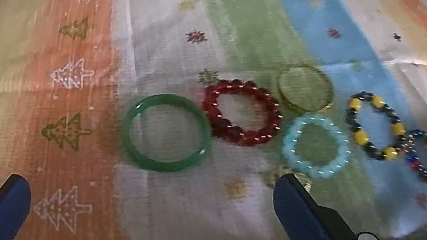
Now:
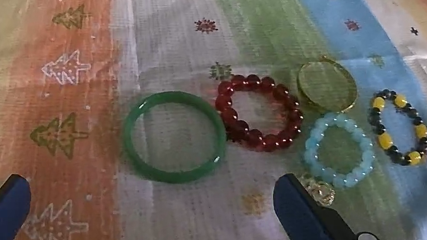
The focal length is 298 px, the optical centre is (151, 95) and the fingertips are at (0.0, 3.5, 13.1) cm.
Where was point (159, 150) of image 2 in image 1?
[153, 144]
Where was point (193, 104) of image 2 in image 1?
[183, 105]
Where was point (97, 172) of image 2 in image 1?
[99, 163]
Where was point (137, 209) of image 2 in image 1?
[134, 194]
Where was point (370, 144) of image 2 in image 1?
[346, 140]
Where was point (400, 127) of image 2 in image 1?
[377, 125]
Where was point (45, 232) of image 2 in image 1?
[54, 213]
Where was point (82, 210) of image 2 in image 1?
[86, 194]
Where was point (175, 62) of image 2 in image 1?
[168, 69]
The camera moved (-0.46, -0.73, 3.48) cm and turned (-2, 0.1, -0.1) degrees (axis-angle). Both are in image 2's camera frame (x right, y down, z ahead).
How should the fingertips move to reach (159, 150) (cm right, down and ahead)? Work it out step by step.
Match in image 1: (153, 144)
Lens distortion: small
Corrected for the turn = (153, 144) rotated by (2, -0.1, 0.1) degrees = (152, 133)
Parallax in y = 133 − 150 = -17 px
Pixels from centre = 133 − 95 = 38 px
Depth = (focal length × move down − pixels from centre × move ahead) ÷ parallax = (298 × (-0.73) − 38 × 3.48) ÷ (-17) = (-217.54 − 132.24) ÷ (-17) = -349.78 ÷ (-17) = 20.6 cm
Right of the camera = (x − centre x) × depth ÷ focal length = (159 − 151) × 20.6 ÷ 298 = 0.6 cm
Down from the camera = (y − centre y) × depth ÷ focal length = (150 − 95) × 20.6 ÷ 298 = 3.8 cm
Offset = (right, down, depth) − fingertips = (0.6, 3.8, 20.6) − (0.0, 3.5, 13.1) = (0.6, 0.3, 7.5) cm
If I closed now, would that point be between the fingertips? no
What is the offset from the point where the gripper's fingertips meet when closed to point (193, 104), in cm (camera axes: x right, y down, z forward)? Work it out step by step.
Match in image 1: (183, 105)
Lens distortion: small
Corrected for the turn = (183, 105) rotated by (2, -0.1, 0.1) degrees = (182, 95)
Parallax in x = 182 − 193 = -11 px
Pixels from centre = 182 − 151 = 31 px
Depth = (focal length × move right − pixels from centre × move ahead) ÷ parallax = (298 × (-0.46) − 31 × 3.48) ÷ (-11) = (-137.08 − 107.88) ÷ (-11) = -244.96 ÷ (-11) = 22.3 cm
Right of the camera = (x − centre x) × depth ÷ focal length = (193 − 151) × 22.3 ÷ 298 = 3.1 cm
Down from the camera = (y − centre y) × depth ÷ focal length = (104 − 95) × 22.3 ÷ 298 = 0.7 cm
Offset = (right, down, depth) − fingertips = (3.1, 0.7, 22.3) − (0.0, 3.5, 13.1) = (3.1, -2.8, 9.2) cm
If I closed now, would that point be between the fingertips? no
